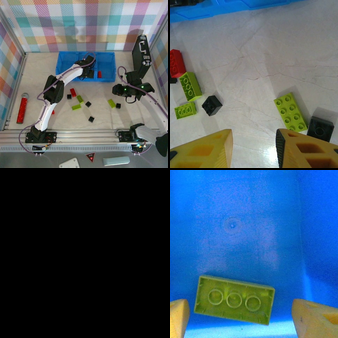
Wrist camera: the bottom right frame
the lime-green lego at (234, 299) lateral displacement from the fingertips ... Left by 0.5 cm
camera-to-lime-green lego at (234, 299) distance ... 11.0 cm
